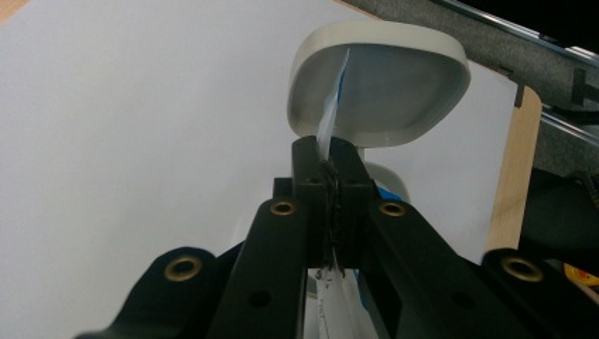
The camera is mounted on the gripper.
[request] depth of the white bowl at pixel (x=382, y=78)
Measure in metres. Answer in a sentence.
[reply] The z-distance from the camera to the white bowl at pixel (x=382, y=78) is 0.132 m.
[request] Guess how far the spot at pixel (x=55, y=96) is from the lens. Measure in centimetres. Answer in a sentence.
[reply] Looking through the camera, the spot at pixel (x=55, y=96) is about 27.5 cm away.
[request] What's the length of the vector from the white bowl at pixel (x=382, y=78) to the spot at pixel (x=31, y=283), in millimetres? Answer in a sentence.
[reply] The Euclidean distance from the white bowl at pixel (x=382, y=78) to the spot at pixel (x=31, y=283) measures 276 mm.
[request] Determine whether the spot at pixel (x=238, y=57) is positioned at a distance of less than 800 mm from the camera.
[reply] yes
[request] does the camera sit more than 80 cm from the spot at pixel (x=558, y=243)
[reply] no
